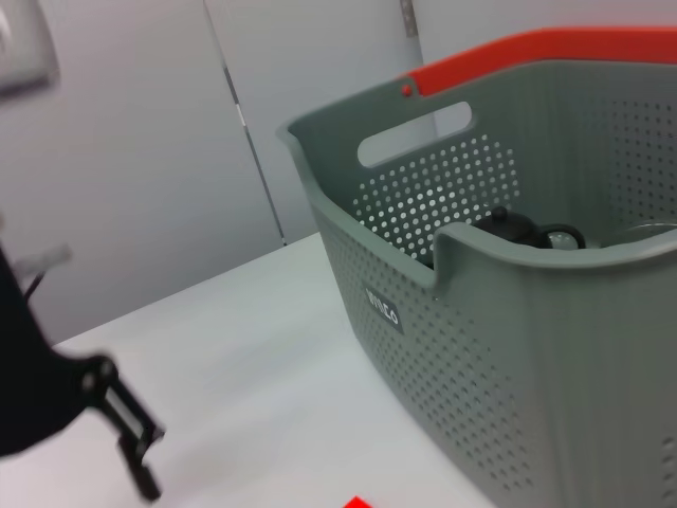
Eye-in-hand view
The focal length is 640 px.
does the black teapot at pixel column 509, row 223 exceed 40 cm in distance from the camera
True or false? -> True.
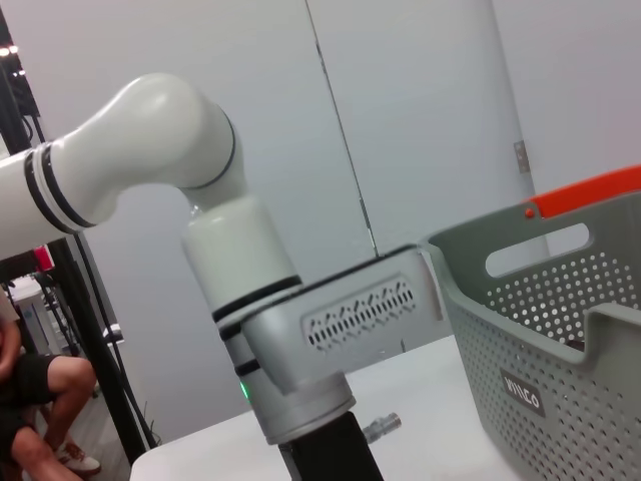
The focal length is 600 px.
does point column 611, row 36 exceed 30 cm in distance from the camera
True or false? -> True.
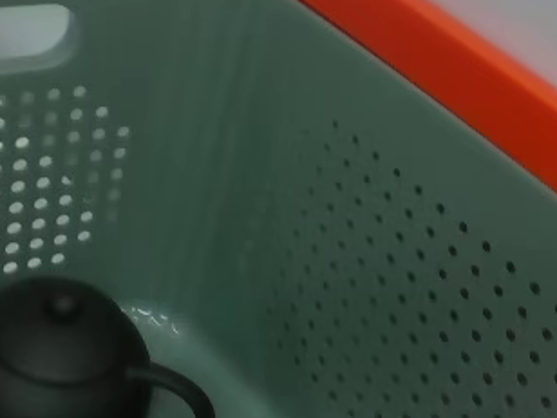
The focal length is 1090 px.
does the dark teapot at pixel column 55, row 377 exceed 20 cm in distance from the camera
True or false? -> True.
